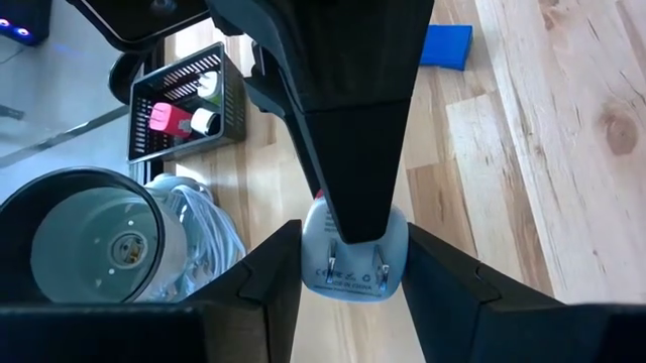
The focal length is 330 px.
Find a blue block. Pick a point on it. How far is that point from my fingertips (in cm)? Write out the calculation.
Where the fingertips would meet: at (355, 241), depth ≈ 11.0 cm
Blue block: at (447, 43), depth ≈ 27.9 cm
Ahead = object depth - fingertip depth = 27.9 - 11.0 = 16.9 cm
Right of the fingertips ≈ 9.5 cm
Down from the fingertips ≈ -14.0 cm
Distance = √(ahead² + right² + down²) = √(16.9² + 9.5² + (-14.0)²) = 23.9 cm
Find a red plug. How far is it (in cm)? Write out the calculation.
Position in the image: (169, 121)
Edges: (167, 133), (175, 107)
Size in pixels = √((175 - 167)² + (133 - 107)²) = 27 px
Real size ≈ 3.3 cm
Distance from the camera = focal length · real size / size in pixels = 330 · 3.3 / 27 = 40.3 cm
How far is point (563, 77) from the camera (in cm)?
25.0
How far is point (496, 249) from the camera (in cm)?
25.1
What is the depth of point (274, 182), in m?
0.358
